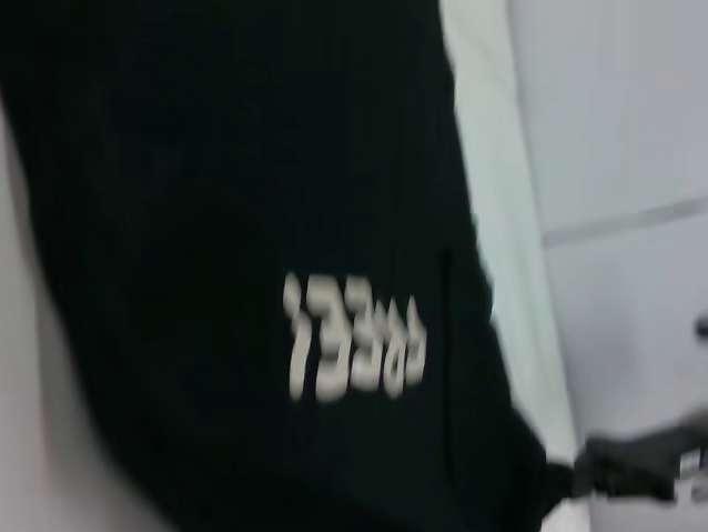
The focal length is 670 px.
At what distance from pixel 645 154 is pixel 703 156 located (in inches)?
2.63

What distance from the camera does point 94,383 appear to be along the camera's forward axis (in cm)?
20.1

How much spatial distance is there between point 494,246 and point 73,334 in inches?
22.93

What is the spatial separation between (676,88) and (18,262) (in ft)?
2.917

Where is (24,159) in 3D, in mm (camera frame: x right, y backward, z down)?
(-95, -195, -31)

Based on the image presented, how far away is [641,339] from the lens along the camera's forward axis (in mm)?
885

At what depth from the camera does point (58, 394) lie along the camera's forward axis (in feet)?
0.630

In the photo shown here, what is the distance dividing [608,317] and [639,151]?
0.725 feet

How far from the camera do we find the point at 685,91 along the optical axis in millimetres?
879

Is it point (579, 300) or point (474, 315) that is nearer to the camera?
point (474, 315)

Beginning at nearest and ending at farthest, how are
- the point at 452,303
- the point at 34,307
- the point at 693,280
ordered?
the point at 34,307 < the point at 452,303 < the point at 693,280

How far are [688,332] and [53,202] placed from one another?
33.12 inches

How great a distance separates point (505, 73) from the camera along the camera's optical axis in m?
0.952

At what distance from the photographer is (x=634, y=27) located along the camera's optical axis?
91.1 cm

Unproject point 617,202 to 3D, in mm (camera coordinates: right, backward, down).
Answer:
(349, -908, -84)

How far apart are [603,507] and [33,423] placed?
862 millimetres

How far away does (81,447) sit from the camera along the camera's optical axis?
195 mm

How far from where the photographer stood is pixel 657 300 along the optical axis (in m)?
0.880

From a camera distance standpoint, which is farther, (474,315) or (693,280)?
(693,280)

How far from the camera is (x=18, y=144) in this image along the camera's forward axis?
0.195 m

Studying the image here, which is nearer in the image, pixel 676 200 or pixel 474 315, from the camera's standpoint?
pixel 474 315

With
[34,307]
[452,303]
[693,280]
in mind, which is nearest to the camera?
[34,307]

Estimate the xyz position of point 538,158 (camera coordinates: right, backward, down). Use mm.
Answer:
(260, -960, -152)
